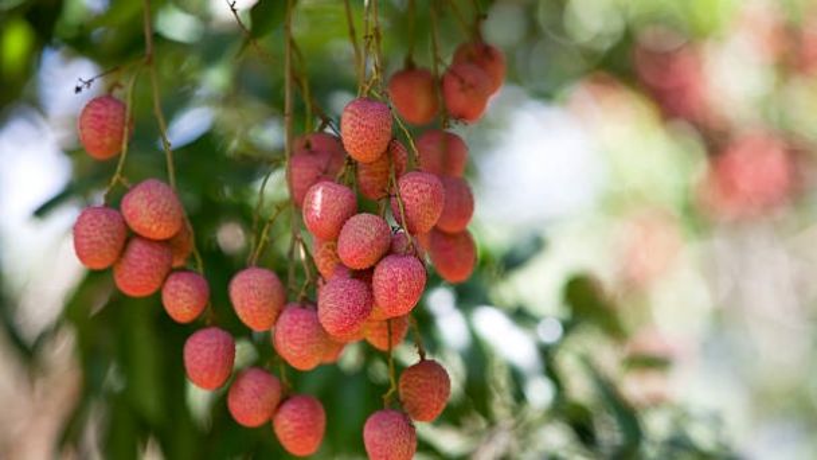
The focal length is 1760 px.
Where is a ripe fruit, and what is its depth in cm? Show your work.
Pixel: (366, 129)
Opposite edges: (364, 162), (366, 98)
Span in the image = √((366 − 364)² + (162 − 98)²) = 64 px
Real span ≈ 3.4 cm
Distance = focal length × real span / span in the image = 1760 × 3.4 / 64 = 93.5 cm
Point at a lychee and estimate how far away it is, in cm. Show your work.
Pixel: (208, 358)
Opposite edges: (204, 389), (214, 327)
Span in the image = √((214 − 204)² + (389 − 327)²) = 63 px
Real span ≈ 3.7 cm
Distance = focal length × real span / span in the image = 1760 × 3.7 / 63 = 103.4 cm
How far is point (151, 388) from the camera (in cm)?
139.7
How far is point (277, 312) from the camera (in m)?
1.031
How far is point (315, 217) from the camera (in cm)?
95.6
